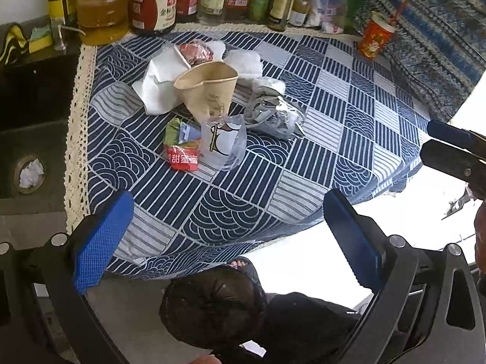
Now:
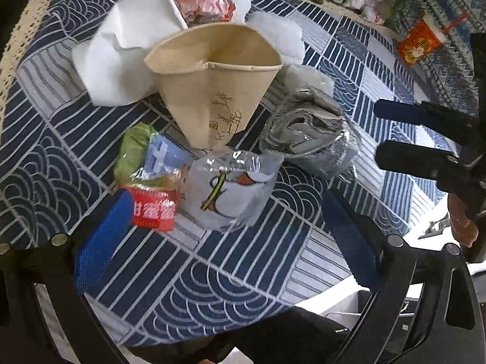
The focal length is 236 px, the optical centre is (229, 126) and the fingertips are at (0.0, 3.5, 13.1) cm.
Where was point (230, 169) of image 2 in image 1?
[219, 123]
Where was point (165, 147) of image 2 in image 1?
[188, 128]
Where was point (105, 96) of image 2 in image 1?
[153, 109]
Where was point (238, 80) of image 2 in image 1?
[218, 86]
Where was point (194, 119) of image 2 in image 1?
[202, 112]
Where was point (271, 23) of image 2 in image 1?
[239, 55]
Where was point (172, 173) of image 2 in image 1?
[193, 141]
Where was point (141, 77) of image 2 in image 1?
[170, 97]
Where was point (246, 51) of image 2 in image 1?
[222, 73]
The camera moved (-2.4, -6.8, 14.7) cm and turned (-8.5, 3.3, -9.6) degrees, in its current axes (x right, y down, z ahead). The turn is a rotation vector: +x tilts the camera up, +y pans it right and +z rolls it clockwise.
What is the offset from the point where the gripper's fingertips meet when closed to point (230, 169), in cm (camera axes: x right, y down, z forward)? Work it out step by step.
Match in image 1: (219, 123)
Lens distortion: small
Corrected for the turn = (219, 123) rotated by (8.5, -3.3, 9.6) degrees = (209, 85)
Shift in y = 85 − 169 = -84 px
Pixels from centre = 85 − 126 = -41 px
Depth = (focal length × move down − pixels from centre × move ahead) / shift = (236 × (-6.8) − (-41) × 14.7) / (-84) = (-1604.8 − (-602.7)) / (-84) = -1002.1 / (-84) = 11.9 cm
Right of the camera = (x − centre x) × depth / focal length = (230 − 229) × 11.9 / 236 = 0.1 cm
Down from the camera = (y − centre y) × depth / focal length = (169 − 126) × 11.9 / 236 = 2.2 cm
From the fingertips = (right, down, depth) − fingertips = (0.1, 2.2, 11.9) − (0.0, 3.5, 13.1) = (0.1, -1.3, -1.2) cm
Between the fingers? maybe
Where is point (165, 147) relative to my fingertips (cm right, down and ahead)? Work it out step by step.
Match in image 1: (188, 128)
Lens distortion: small
Corrected for the turn = (188, 128) rotated by (8.5, -3.3, 9.6) degrees = (177, 85)
Shift in y = 85 − 147 = -62 px
Pixels from centre = 85 − 126 = -41 px
Depth = (focal length × move down − pixels from centre × move ahead) / shift = (236 × (-6.8) − (-41) × 14.7) / (-62) = (-1604.8 − (-602.7)) / (-62) = -1002.1 / (-62) = 16.2 cm
Right of the camera ≈ -4.5 cm
Down from the camera ≈ 1.5 cm
From the fingertips = (right, down, depth) − fingertips = (-4.5, 1.5, 16.2) − (0.0, 3.5, 13.1) = (-4.5, -2.0, 3.1) cm
Between the fingers? no
